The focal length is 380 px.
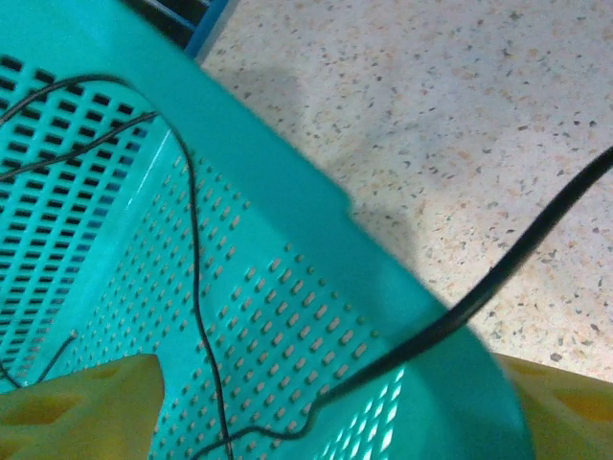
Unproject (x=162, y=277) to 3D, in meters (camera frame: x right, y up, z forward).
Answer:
(-0.096, -0.029, 0.246)

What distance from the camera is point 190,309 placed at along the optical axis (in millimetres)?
234

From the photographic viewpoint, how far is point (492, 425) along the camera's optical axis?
6.2 cm

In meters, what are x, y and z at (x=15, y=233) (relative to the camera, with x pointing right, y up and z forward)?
(-0.181, 0.000, 0.230)

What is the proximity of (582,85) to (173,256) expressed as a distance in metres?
0.227

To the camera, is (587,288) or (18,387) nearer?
(587,288)

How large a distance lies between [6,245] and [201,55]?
17.1 cm

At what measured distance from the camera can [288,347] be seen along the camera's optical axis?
19.9 centimetres

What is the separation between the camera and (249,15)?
21.7 cm

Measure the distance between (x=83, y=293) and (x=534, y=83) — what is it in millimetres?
313

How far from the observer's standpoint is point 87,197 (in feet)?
0.803

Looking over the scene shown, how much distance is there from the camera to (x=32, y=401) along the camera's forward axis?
7.2 centimetres

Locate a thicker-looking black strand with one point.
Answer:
[479,297]

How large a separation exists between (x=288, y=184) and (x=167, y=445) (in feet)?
0.787

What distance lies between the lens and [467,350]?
0.064 meters

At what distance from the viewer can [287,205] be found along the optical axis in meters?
0.080

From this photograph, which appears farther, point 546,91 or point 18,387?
point 18,387

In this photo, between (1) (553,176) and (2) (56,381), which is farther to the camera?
(1) (553,176)
